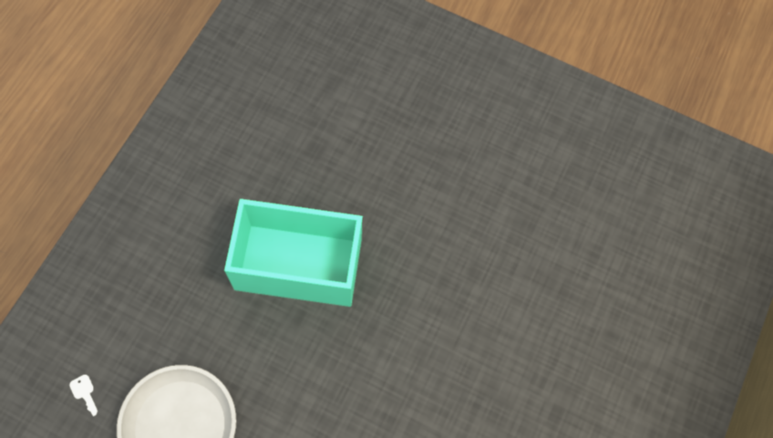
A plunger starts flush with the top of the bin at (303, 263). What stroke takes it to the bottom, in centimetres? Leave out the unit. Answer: 7
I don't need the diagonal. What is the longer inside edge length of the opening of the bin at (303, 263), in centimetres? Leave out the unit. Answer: 13
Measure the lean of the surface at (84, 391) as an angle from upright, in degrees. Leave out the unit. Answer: 88
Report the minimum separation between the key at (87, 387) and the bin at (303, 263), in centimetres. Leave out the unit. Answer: 19
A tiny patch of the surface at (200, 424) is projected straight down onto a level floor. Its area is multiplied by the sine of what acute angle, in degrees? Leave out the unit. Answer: 90
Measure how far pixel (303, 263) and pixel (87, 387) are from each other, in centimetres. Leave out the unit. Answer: 28
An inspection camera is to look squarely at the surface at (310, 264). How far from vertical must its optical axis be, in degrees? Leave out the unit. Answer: 0
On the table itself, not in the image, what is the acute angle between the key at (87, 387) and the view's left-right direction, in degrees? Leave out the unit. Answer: 60
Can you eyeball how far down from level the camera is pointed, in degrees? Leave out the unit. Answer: 70
